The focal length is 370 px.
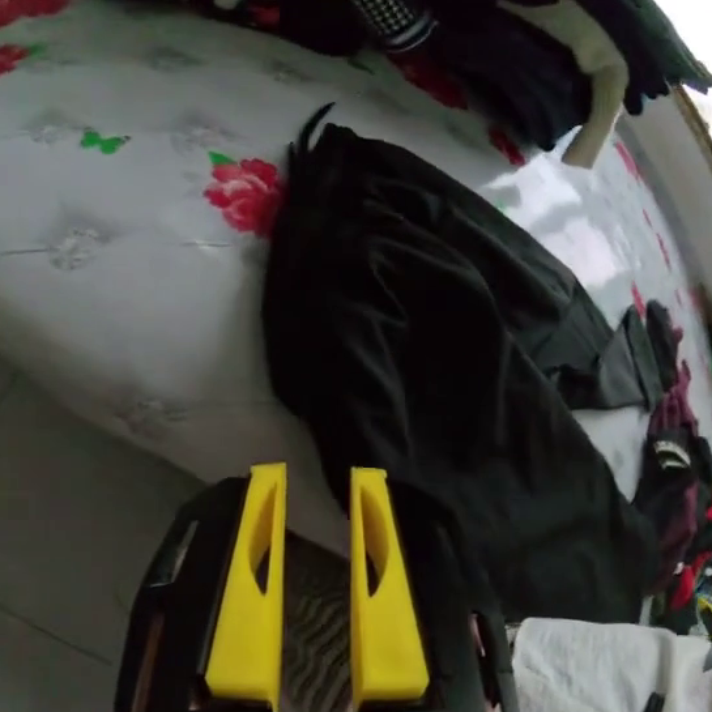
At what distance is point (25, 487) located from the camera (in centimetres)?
80.8

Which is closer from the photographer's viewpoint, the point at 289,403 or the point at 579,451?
the point at 289,403

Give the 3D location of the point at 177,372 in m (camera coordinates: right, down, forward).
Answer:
(-0.131, 0.007, 0.253)

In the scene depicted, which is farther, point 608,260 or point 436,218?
point 608,260

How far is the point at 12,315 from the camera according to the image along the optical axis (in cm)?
21.0

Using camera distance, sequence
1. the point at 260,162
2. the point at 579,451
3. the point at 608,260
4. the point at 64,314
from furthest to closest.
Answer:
the point at 608,260 > the point at 579,451 > the point at 260,162 > the point at 64,314

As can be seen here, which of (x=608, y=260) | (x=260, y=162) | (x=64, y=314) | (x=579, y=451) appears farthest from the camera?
(x=608, y=260)

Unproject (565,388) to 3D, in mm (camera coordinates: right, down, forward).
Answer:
(291, 29, 470)

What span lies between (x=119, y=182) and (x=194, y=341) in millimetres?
163

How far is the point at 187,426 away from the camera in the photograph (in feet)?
0.83

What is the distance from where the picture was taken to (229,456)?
0.26 metres

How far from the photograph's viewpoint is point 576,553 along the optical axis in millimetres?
446

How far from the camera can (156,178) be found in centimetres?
28.3

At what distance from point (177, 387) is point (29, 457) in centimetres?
111.0

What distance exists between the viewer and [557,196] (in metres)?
0.70

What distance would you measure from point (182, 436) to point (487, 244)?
37.5 cm

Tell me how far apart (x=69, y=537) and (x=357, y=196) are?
1.23 metres

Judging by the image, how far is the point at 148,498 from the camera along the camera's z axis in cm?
99.9

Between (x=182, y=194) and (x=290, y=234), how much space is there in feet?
0.33

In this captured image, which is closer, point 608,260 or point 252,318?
point 252,318

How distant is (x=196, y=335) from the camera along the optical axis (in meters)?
0.27

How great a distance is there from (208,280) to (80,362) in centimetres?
11.7

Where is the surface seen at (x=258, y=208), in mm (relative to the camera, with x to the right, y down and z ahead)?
(-85, -139, 325)
